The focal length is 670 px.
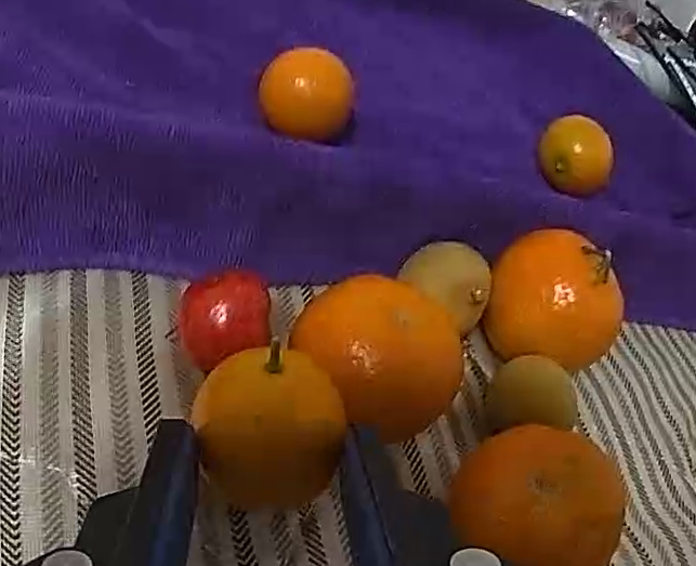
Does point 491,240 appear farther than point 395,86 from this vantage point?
No

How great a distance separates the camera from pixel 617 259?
0.722 ft

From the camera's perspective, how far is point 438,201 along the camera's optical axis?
0.182 meters

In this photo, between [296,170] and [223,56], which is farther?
[223,56]

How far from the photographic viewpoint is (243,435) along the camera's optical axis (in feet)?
0.371

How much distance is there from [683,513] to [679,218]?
0.527 ft

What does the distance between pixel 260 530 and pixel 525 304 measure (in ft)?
0.308

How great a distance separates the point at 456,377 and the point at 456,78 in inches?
8.20

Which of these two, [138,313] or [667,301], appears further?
[667,301]

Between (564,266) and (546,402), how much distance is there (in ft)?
0.126

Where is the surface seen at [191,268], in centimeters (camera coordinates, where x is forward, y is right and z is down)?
(16.8, -4.0, -0.4)

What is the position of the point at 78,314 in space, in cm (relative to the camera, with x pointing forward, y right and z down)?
(15.0, -6.4, 0.8)

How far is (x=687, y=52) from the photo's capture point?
1.535 feet

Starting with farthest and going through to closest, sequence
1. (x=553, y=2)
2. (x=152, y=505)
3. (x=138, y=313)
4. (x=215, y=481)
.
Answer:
(x=553, y=2) > (x=138, y=313) > (x=215, y=481) > (x=152, y=505)

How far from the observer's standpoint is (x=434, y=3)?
1.138 ft

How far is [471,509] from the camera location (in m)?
0.133

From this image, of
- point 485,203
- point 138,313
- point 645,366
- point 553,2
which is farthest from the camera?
point 553,2

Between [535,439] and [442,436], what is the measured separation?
3.3 centimetres

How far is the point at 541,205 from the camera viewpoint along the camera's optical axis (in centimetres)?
19.6

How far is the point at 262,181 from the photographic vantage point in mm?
161

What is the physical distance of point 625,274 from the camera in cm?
22.7

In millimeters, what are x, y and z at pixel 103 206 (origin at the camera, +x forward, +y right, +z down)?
(150, -58, -18)

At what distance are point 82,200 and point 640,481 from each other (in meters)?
0.178
